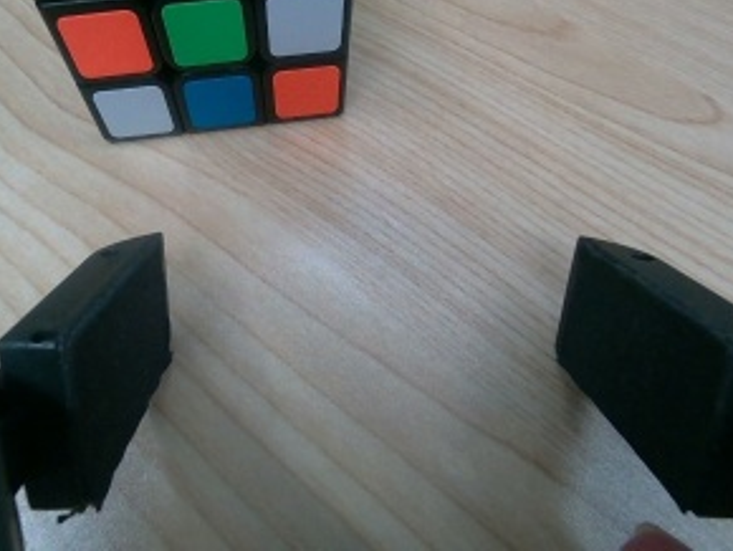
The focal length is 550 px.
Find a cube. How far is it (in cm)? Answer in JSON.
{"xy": [200, 29], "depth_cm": 9.4}
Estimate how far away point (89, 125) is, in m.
0.129
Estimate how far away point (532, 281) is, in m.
0.109
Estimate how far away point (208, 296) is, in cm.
10.8
